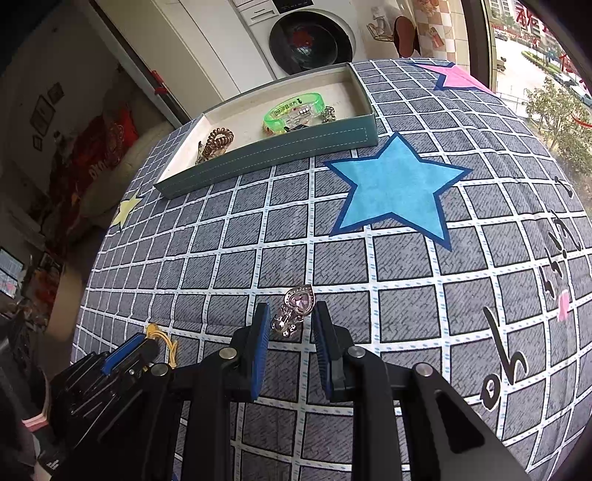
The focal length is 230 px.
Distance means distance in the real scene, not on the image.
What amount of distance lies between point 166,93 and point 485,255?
1.334m

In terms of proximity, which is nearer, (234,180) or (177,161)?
(234,180)

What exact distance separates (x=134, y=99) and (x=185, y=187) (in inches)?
60.33

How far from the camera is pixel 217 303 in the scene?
0.568 ft

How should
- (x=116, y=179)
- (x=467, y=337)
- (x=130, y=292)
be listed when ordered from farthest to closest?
(x=116, y=179)
(x=130, y=292)
(x=467, y=337)

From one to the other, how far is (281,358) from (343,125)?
194 millimetres

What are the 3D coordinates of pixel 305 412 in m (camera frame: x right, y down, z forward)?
(0.009, 0.097, 0.113)

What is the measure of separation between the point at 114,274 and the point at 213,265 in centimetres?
22.1

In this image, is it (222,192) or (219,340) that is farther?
(222,192)

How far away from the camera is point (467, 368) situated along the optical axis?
0.088 meters

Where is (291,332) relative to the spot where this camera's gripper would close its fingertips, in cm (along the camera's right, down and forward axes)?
(0.0, 1.3, 0.6)

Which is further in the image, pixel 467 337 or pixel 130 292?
pixel 130 292

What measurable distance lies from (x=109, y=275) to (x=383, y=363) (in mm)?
391

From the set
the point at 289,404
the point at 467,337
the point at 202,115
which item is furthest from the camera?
the point at 202,115

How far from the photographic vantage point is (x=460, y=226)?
127 mm

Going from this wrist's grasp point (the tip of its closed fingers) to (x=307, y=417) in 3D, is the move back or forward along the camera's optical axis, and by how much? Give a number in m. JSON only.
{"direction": "back", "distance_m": 0.019}

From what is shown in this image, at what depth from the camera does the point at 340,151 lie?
0.206 metres

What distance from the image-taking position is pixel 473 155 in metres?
0.145

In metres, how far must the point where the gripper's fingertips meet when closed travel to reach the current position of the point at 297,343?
0.023

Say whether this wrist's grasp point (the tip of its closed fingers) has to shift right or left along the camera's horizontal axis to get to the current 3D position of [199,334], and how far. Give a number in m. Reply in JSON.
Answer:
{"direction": "left", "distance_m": 0.075}

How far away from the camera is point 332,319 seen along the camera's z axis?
0.136 meters

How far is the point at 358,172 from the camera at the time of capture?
18.5cm

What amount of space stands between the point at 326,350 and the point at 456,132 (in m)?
0.242

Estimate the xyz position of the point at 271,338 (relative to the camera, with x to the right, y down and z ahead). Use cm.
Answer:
(-1.3, 5.7, 14.4)

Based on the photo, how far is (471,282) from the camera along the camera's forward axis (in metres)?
0.109

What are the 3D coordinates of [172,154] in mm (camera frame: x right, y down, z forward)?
(-186, -155, 303)

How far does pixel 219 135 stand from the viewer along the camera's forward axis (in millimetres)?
325
